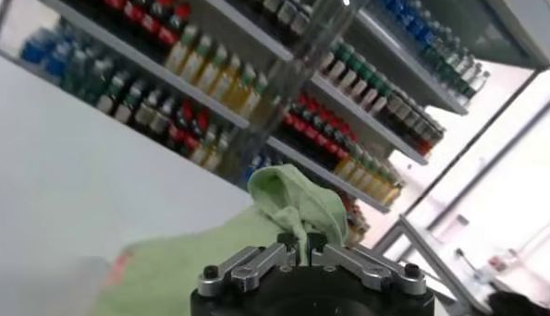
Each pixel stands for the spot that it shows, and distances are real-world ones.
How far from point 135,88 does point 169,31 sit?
281 mm

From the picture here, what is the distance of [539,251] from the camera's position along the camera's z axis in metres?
2.971

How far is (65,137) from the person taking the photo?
41.9 cm

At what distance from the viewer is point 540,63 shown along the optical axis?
145.8cm

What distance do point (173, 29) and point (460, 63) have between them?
139.9 centimetres

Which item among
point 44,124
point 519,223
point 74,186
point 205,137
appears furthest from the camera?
point 519,223

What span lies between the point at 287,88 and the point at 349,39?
0.600m

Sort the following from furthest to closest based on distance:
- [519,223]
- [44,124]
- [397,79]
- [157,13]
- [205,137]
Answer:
[519,223], [397,79], [205,137], [157,13], [44,124]

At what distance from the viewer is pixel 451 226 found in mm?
1604

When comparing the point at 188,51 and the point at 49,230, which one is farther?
the point at 188,51

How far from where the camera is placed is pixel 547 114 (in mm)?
2358

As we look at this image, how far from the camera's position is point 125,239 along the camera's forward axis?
0.341 meters

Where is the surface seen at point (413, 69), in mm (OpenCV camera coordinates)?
(703, -446, 1531)

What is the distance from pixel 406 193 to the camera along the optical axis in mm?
2434

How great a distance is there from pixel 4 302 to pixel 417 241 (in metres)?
1.527

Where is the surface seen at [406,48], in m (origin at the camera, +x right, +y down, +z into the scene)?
(0.639, -0.532, 1.472)

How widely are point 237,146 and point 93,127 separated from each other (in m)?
0.960

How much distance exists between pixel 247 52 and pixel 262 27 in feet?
0.951

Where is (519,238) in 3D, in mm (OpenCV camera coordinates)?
(2405, 793, 2885)

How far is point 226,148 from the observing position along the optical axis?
1444 millimetres

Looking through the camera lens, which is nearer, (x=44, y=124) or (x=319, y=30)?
(x=44, y=124)

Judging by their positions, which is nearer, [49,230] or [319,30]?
[49,230]

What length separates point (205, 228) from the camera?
0.450m
